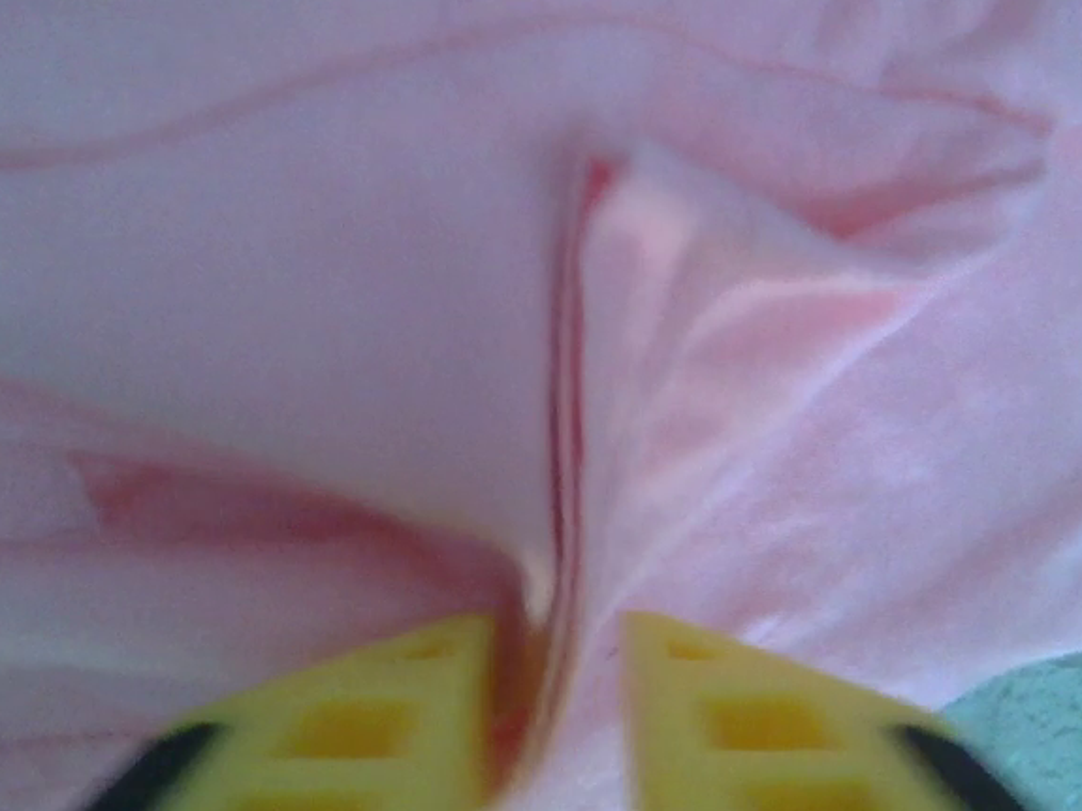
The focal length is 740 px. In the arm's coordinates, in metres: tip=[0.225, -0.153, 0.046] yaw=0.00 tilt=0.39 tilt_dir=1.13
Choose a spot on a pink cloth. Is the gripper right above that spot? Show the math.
Pink cloth: pixel (684, 270)
Spot straight below the gripper: (540, 611)
Offset right in the image ≈ 0.020 m
Offset up in the image ≈ 0.048 m
Image right, in the arm's axes = (cos(yaw), sin(yaw)) = (cos(0.00), sin(0.00)) = (1.000, 0.000)
Image up, in the arm's axes = (-sin(yaw), cos(yaw)) = (0.000, 1.000)
Move = offset right × image right + offset up × image up = 0.020 × (1.000, 0.000) + 0.048 × (0.000, 1.000) = (0.020, 0.048) m
Target = tip + move = (0.225, -0.153) + (0.020, 0.048) = (0.245, -0.105) m
Distance to move = √(0.020² + 0.048²) = 0.052 m
Lined up (within 0.02 m)? 0.052 ≥ 0.02, so no
